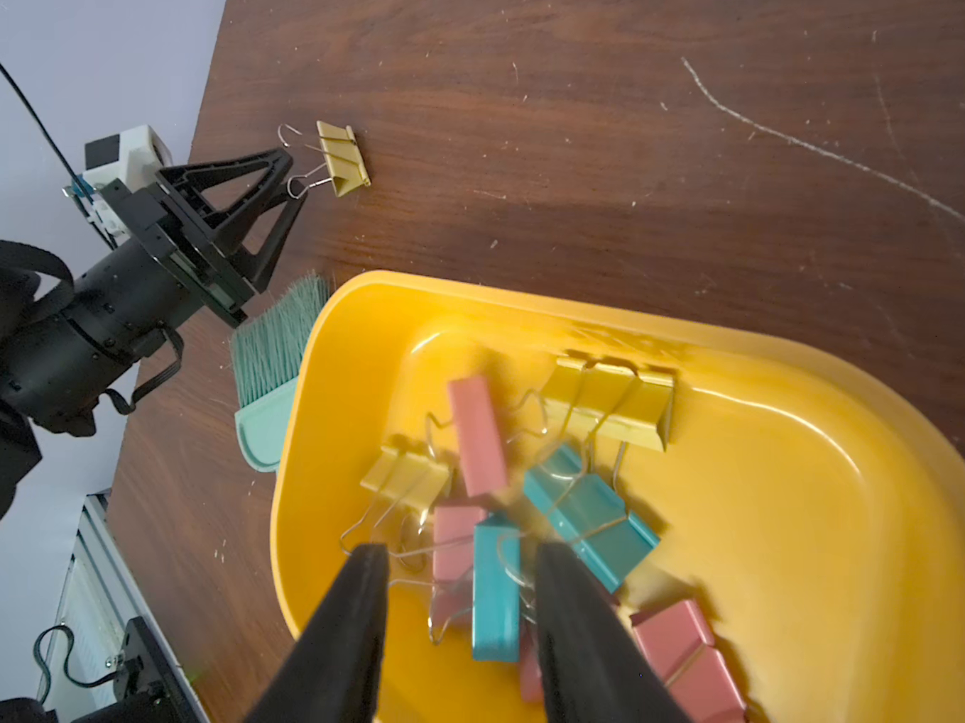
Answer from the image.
distance gripper fingertips→the yellow clip seen at (613, 399)? Tell me briefly.
Answer: 5.0 in in a straight line.
gap between jaw tips and the pink clip seen at (471, 405)? Tell me briefly.
Answer: 5.6 in, roughly.
How far forward of the tool tip is the teal binder clip seen at (576, 499), along the tool axis? Tell me briefly.
Answer: It's 3.2 in.
